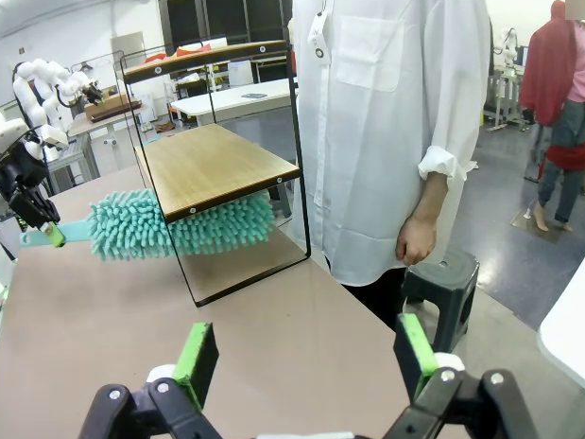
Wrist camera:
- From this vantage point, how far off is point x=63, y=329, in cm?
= 45.6
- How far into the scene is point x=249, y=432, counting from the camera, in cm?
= 31.5
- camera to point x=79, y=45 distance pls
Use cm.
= 461.1
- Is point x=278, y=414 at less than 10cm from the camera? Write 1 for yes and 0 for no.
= 0
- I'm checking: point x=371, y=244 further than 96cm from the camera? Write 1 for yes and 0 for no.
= 0
